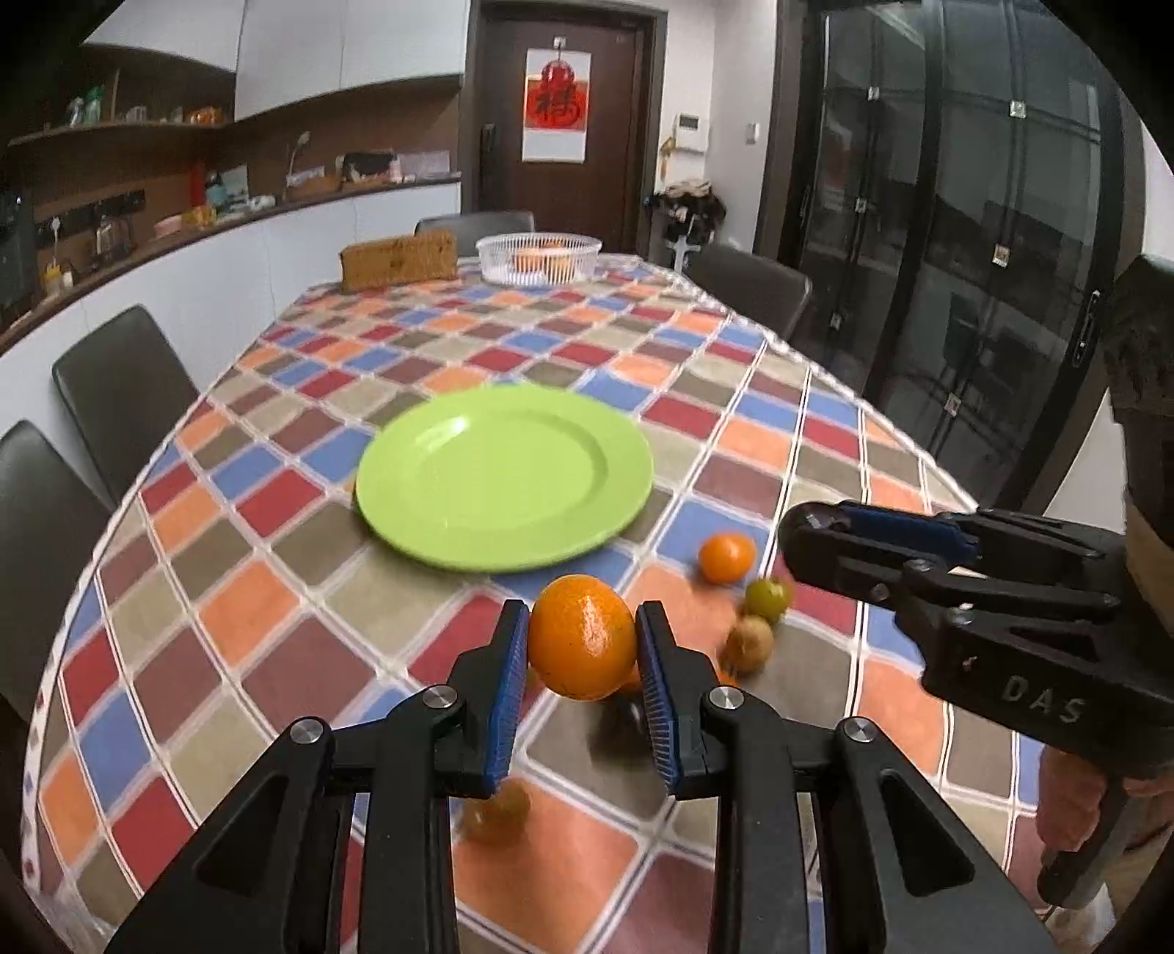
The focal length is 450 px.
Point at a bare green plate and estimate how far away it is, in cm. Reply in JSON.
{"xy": [507, 478], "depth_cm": 33.1}
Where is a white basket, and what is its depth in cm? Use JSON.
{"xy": [538, 257], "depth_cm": 75.0}
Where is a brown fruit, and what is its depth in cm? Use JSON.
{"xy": [750, 644], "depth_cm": 21.1}
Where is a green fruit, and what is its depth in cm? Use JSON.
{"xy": [767, 599], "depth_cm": 23.6}
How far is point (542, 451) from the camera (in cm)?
35.7
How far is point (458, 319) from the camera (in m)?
0.626
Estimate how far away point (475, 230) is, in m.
1.104
